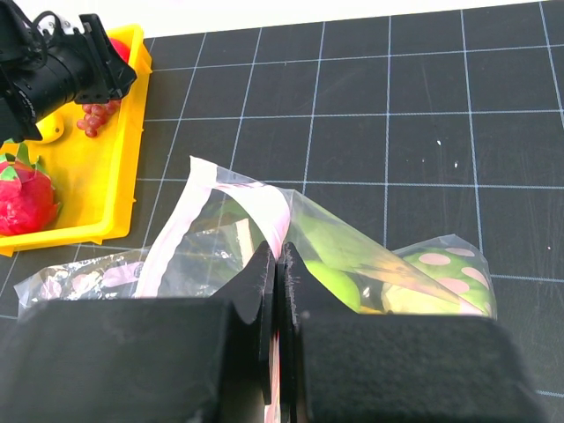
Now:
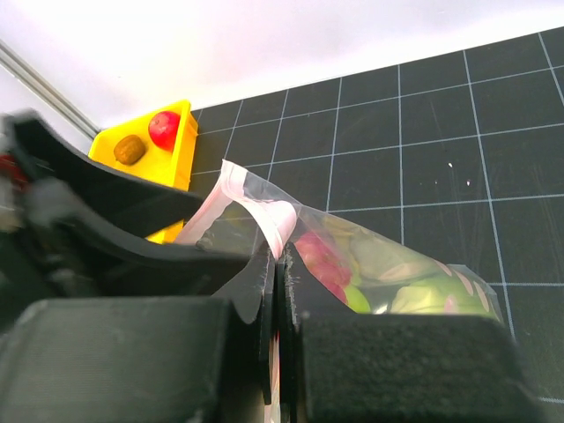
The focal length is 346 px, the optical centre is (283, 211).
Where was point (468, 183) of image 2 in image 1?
[455, 165]
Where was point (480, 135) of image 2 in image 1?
[472, 112]
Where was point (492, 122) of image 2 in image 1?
[484, 100]
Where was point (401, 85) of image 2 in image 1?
[391, 42]
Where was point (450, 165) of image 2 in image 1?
[439, 142]
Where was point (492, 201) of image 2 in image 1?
[478, 187]
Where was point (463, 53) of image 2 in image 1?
[461, 13]
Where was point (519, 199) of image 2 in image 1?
[504, 188]
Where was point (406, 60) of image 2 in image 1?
[399, 12]
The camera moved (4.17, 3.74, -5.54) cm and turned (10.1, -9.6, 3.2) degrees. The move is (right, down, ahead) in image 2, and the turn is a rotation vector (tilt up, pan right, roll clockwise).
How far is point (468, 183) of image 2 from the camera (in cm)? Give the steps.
Same point in image 1: (455, 165)
Lens distortion: small
Corrected for the turn = (455, 165) rotated by (-10.1, 9.6, -3.2) degrees = (531, 213)
Disparity in x = 531 − 468 = 63 px
Pixels from centre = 531 − 283 = 248 px
Depth = (focal length × move right − pixels from centre × move ahead) / disparity = (346 × 4.17 − 248 × (-5.54)) / 63 = (1442.82 − (-1373.92)) / 63 = 2816.74 / 63 = 44.7 cm
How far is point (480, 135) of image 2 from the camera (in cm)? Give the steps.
Same point in image 1: (472, 112)
Lens distortion: small
Corrected for the turn = (472, 112) rotated by (-10.1, 9.6, -3.2) degrees = (541, 156)
Disparity in x = 541 − 480 = 61 px
Pixels from centre = 541 − 283 = 258 px
Depth = (focal length × move right − pixels from centre × move ahead) / disparity = (346 × 4.17 − 258 × (-5.54)) / 61 = (1442.82 − (-1429.32)) / 61 = 2872.14 / 61 = 47.1 cm
